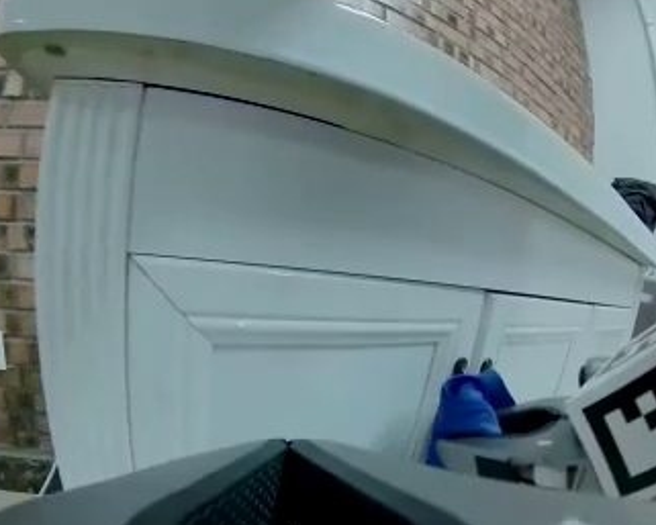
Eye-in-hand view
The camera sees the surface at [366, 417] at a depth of 23 cm.
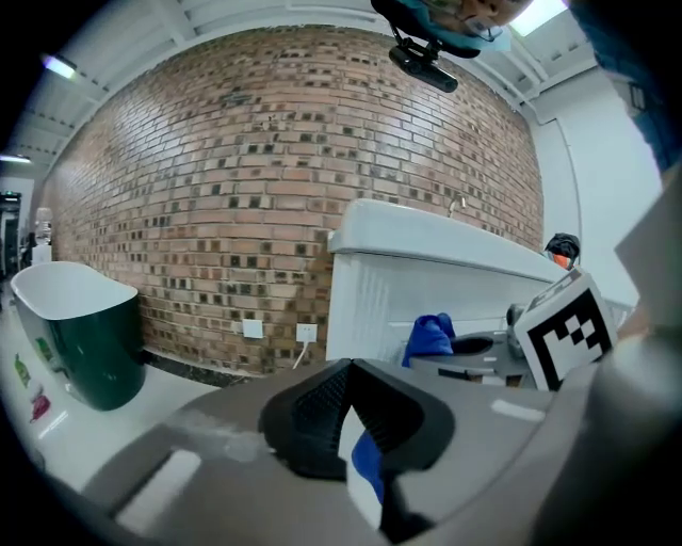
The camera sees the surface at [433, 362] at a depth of 14 cm.
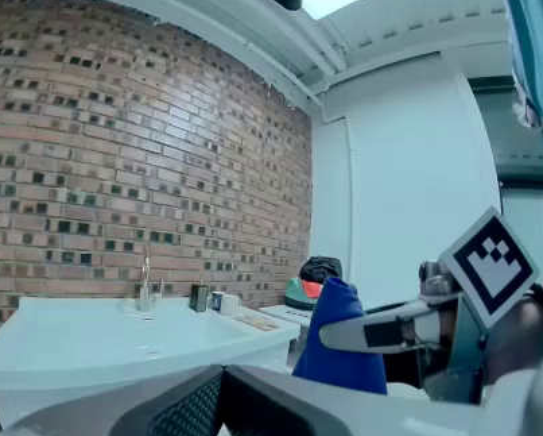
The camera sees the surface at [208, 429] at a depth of 6 cm.
